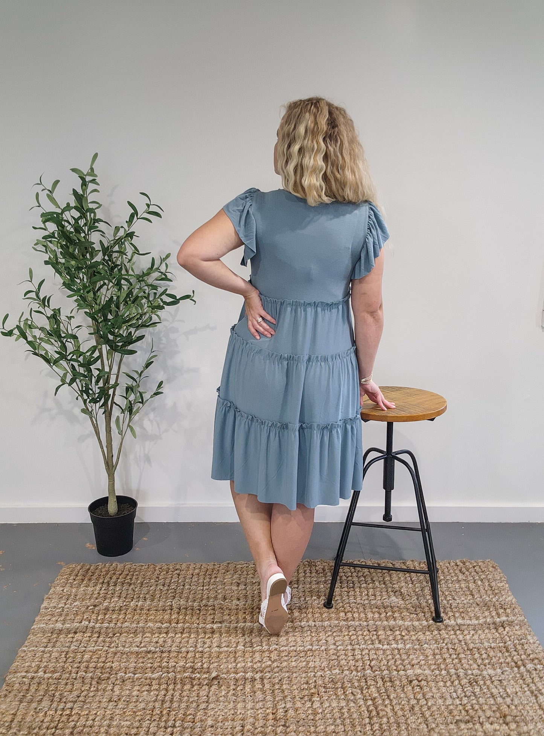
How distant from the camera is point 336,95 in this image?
2.33 m

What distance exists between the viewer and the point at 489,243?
246 centimetres

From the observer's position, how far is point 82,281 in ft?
7.09

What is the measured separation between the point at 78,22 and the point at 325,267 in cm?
160

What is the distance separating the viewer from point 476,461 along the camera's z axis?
2674mm

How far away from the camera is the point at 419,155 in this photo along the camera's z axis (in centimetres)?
238

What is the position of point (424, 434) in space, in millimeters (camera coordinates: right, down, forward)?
(719, 313, 2648)

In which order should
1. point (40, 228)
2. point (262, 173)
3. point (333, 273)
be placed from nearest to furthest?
point (333, 273) → point (40, 228) → point (262, 173)

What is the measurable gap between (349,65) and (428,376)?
1.38 meters

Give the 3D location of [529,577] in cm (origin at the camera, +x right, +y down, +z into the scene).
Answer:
(103, 83, 223)

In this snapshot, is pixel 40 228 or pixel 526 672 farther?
pixel 40 228

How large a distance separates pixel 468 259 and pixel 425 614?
1476mm

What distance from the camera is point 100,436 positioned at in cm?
262

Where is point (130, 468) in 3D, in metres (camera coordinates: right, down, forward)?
(-0.67, 0.48, 2.65)

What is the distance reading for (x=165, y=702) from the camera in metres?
1.59

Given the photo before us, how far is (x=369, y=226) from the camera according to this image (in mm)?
1627

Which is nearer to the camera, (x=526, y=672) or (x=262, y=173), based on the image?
(x=526, y=672)

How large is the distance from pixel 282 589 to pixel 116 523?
2.98 ft

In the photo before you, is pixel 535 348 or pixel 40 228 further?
pixel 535 348

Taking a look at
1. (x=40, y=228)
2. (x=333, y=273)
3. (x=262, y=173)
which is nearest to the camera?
(x=333, y=273)

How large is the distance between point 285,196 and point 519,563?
1800mm

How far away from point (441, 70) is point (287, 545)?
6.52ft

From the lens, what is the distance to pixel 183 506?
2680mm
